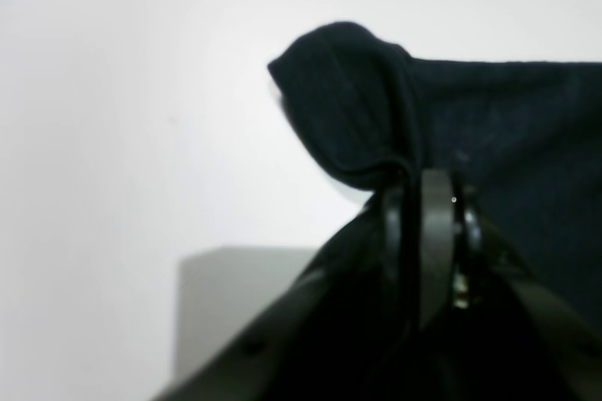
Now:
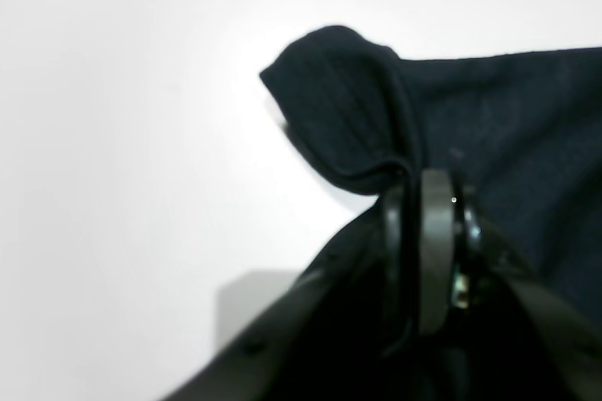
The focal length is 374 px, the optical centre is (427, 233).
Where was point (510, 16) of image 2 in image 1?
[522, 21]
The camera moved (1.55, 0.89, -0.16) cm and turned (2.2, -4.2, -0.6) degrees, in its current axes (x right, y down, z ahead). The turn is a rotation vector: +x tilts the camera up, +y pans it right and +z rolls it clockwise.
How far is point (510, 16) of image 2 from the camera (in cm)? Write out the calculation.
Match in image 1: (522, 21)
Lens distortion: small
With the camera's turn undone = (522, 21) rotated by (-2.2, 4.2, 0.6) degrees = (552, 36)
Parallax in x = 552 - 510 = 42 px
Pixels from centre = 552 - 427 = 125 px
Depth = (focal length × move right - pixels from centre × move ahead) / parallax = (374 × 1.55 - 125 × (-0.16)) / 42 = (579.7 - (-20)) / 42 = 599.7 / 42 = 14.3 cm
